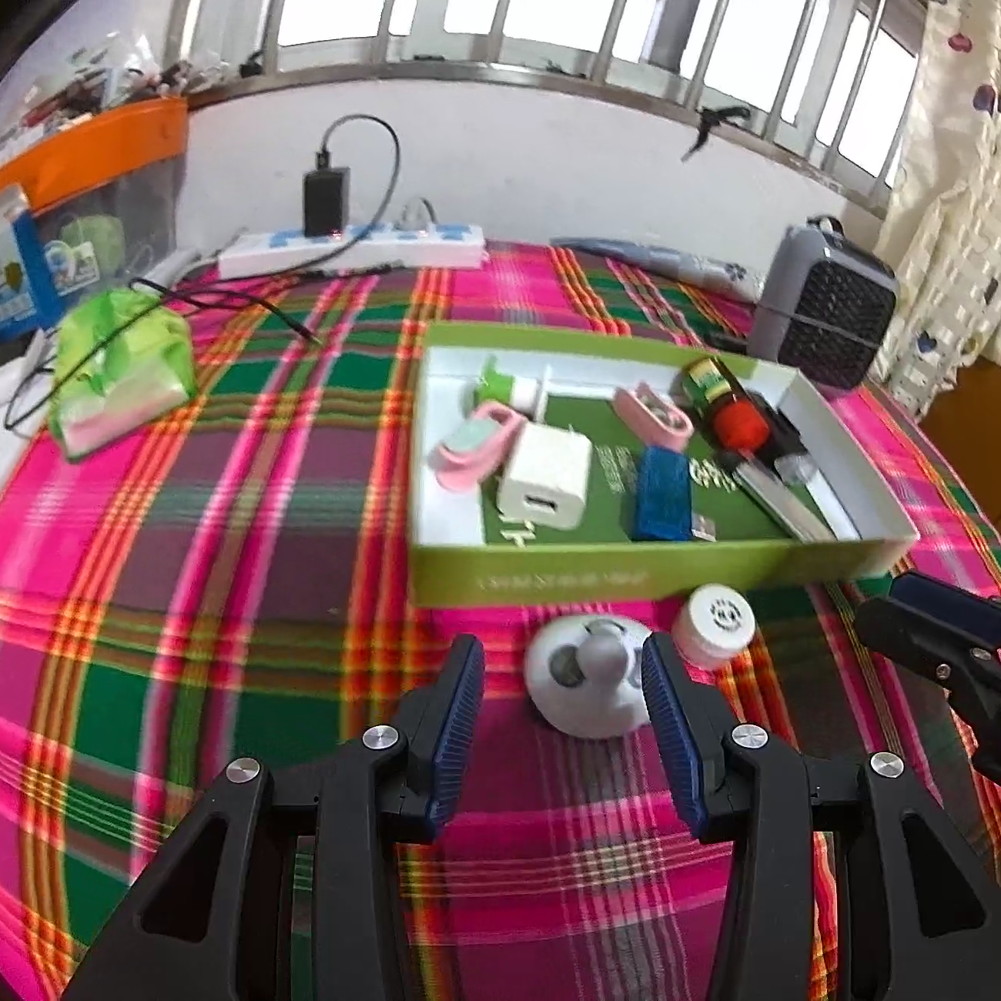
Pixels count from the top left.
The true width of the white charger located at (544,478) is 3 cm.
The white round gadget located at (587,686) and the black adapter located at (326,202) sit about 43 cm from each other.
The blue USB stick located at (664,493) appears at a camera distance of 20 cm.
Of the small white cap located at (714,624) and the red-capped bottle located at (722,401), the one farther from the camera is the red-capped bottle.
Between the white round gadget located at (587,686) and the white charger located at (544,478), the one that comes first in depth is the white round gadget.
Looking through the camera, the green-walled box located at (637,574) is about 16 cm away.
